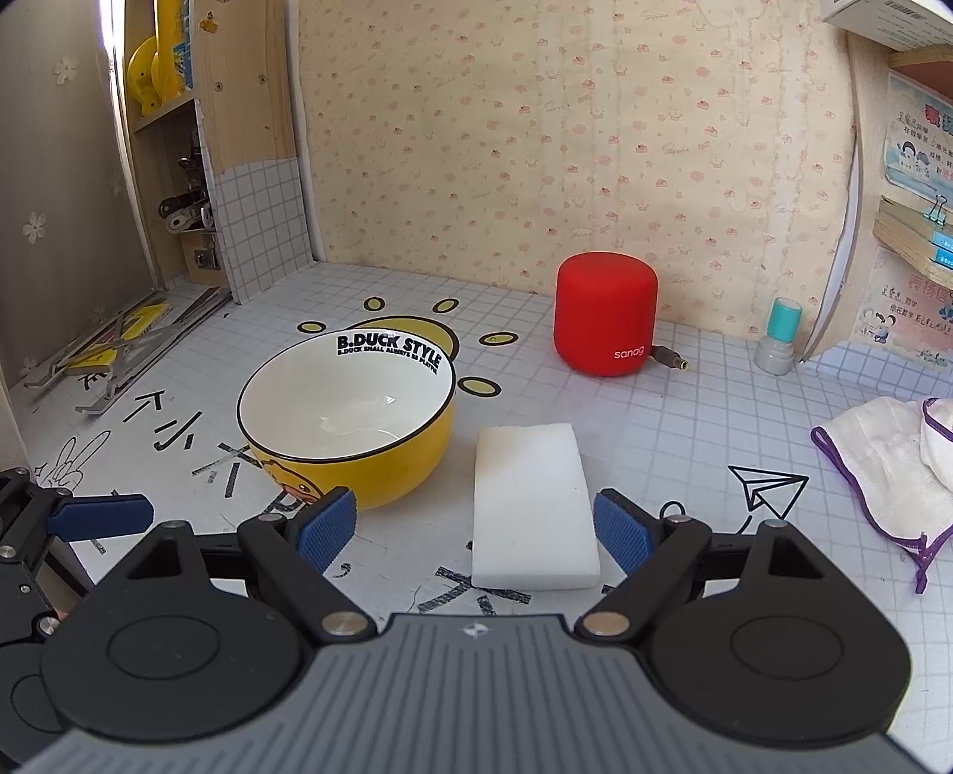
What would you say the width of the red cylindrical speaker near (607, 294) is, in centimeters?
The physical width of the red cylindrical speaker near (607, 294) comes out to 7.5 cm.
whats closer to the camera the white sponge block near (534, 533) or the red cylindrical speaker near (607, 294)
Comparing the white sponge block near (534, 533) and the red cylindrical speaker near (607, 294), the smaller distance from the camera belongs to the white sponge block.
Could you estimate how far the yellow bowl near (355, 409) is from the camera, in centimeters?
The estimated depth of the yellow bowl near (355, 409) from the camera is 26.4 cm.
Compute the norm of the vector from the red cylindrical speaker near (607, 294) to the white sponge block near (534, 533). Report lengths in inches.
The white sponge block near (534, 533) lies at a distance from the red cylindrical speaker near (607, 294) of about 6.8 in.
